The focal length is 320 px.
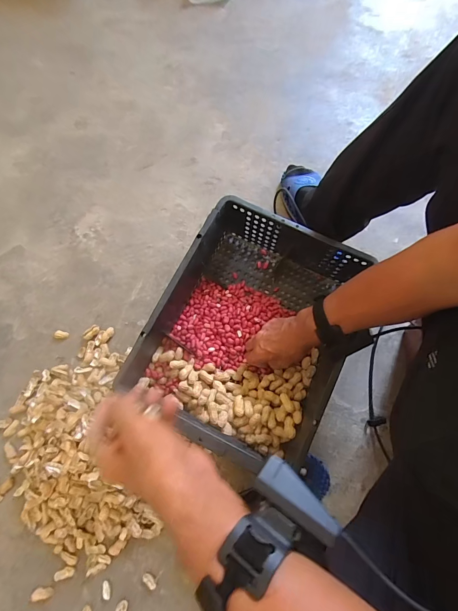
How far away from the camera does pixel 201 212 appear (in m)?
0.734

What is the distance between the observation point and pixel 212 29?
86.6 centimetres

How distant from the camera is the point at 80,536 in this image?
1.775 feet

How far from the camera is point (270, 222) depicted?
603 millimetres

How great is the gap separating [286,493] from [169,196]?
2.193 feet

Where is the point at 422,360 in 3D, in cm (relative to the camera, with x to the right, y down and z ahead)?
(21.6, 6.1, 35.9)

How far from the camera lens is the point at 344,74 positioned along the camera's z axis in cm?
86.1

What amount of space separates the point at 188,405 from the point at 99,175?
0.569 meters

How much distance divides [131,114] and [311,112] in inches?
17.82

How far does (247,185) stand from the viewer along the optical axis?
2.458 ft

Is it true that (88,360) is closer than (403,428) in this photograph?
No

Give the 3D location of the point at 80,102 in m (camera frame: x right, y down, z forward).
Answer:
(-0.375, -0.515, 0.814)

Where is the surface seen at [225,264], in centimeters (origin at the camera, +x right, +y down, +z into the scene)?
(-0.7, -8.9, 69.2)

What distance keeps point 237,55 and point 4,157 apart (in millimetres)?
637

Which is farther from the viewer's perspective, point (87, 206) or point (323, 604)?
point (87, 206)

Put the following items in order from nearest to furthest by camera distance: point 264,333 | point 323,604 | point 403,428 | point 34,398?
point 323,604, point 403,428, point 264,333, point 34,398

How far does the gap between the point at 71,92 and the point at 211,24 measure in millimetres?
421

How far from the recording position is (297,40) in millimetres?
888

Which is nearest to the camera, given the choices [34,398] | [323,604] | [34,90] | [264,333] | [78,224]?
[323,604]

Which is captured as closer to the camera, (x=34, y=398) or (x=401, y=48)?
(x=34, y=398)

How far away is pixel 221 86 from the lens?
83.6 centimetres

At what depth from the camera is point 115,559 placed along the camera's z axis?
0.546 meters

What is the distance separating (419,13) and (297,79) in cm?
41.6
